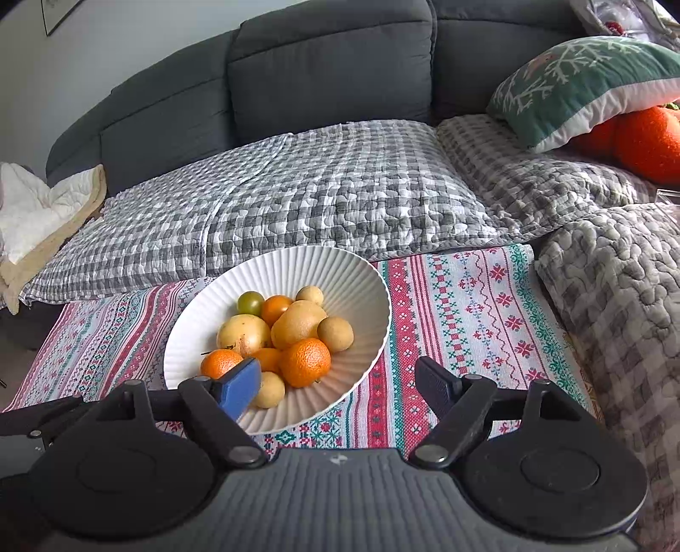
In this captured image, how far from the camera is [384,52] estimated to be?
59.8 cm

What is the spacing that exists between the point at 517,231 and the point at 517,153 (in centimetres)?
19.4

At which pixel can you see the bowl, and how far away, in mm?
[361,292], 275 mm

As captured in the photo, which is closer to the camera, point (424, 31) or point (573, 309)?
point (573, 309)

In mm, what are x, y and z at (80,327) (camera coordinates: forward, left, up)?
(404, 435, -66)

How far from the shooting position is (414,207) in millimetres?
339

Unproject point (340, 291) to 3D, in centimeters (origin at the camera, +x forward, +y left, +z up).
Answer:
(29.4, -0.3, -0.3)

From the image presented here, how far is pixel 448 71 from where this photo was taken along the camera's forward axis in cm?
60.3

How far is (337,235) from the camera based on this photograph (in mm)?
354

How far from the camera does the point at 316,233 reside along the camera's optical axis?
365 mm

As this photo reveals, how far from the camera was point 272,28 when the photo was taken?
647 millimetres

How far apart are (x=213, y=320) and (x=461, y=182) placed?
359 mm

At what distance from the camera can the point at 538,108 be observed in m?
0.302

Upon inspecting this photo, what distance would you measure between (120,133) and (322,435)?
118.2 cm

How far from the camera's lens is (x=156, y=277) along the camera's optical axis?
0.412 meters

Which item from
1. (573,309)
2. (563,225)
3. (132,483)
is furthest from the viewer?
(563,225)

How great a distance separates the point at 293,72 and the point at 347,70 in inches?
5.58

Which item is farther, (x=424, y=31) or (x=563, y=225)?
(x=424, y=31)
